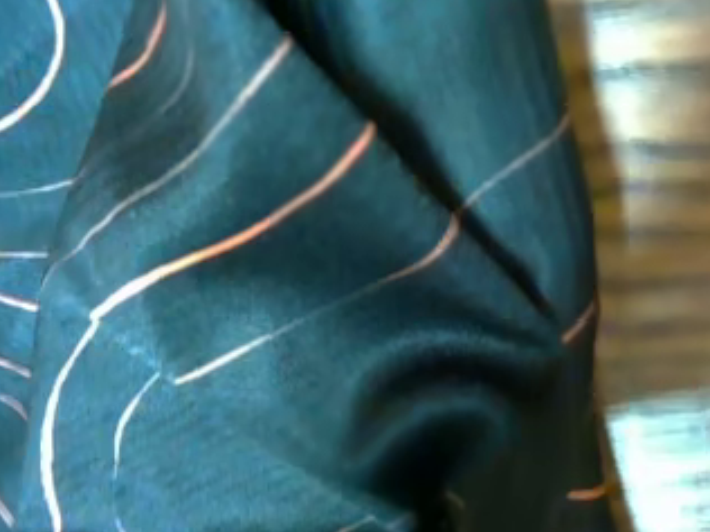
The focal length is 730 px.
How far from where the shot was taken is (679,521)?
10.4cm

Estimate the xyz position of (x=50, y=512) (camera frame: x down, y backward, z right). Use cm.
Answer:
(4.2, -13.0, -5.0)

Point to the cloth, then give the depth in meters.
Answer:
(261, 272), 0.101 meters

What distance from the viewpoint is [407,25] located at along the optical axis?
0.089 m

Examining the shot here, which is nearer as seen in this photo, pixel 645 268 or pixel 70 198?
pixel 645 268

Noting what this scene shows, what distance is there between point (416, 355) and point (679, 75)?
0.049 meters

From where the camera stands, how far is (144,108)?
0.104m

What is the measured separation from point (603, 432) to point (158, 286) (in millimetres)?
67

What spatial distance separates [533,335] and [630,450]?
0.028 metres

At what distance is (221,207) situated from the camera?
10.0 cm

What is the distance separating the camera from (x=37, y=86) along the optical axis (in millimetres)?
112

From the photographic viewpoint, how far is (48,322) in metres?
0.120

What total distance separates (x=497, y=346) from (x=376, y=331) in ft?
0.053

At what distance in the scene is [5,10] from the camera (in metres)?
0.110

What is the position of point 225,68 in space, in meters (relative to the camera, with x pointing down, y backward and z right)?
(-0.024, -0.095, -0.015)

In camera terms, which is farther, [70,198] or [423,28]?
[70,198]

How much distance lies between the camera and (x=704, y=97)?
0.277ft
